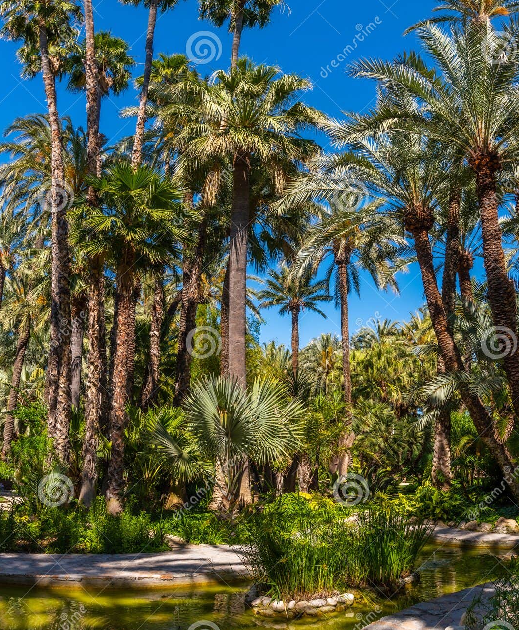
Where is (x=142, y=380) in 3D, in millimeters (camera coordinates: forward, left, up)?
(26820, 4861, -2728)

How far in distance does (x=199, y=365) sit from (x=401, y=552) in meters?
17.8

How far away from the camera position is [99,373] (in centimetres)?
1694

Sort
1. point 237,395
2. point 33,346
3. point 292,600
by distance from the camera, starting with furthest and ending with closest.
point 33,346, point 237,395, point 292,600

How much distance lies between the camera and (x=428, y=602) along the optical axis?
7.87 meters

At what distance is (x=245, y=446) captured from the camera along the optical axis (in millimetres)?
14707

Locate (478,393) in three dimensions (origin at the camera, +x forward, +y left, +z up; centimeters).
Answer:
(1741, -603, -214)

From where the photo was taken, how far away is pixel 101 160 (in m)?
24.0

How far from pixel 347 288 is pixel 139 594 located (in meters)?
22.3

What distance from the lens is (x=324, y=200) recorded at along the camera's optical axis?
18547 mm

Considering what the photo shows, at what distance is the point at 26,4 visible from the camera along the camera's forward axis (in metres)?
19.6

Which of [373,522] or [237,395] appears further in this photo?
[237,395]

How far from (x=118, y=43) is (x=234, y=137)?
374 inches

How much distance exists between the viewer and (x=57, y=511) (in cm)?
1362

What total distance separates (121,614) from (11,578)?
2.60 meters

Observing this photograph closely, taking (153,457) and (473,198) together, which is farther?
(473,198)

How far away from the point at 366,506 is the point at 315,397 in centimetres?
1540

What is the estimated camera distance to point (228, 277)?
2223 centimetres

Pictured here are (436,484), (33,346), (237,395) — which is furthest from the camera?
(33,346)

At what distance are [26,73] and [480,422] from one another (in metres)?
19.7

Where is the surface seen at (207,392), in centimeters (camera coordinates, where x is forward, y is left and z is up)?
(1491, 120, -178)

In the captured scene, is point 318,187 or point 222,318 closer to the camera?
point 318,187

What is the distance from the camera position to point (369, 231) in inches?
809
